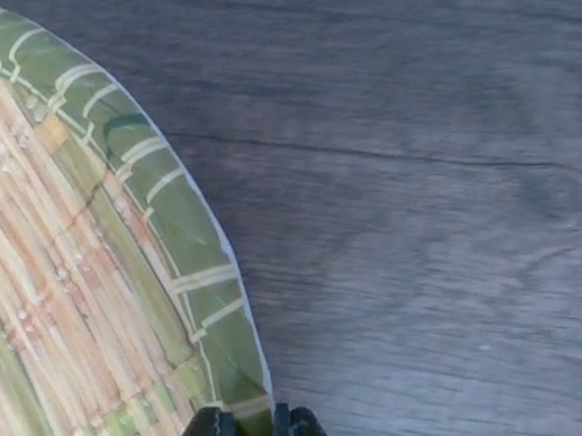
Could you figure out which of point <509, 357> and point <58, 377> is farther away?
point <509, 357>
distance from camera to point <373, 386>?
0.184 meters
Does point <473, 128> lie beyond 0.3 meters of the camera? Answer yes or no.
no
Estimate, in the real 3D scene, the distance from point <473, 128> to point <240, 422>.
0.124 meters
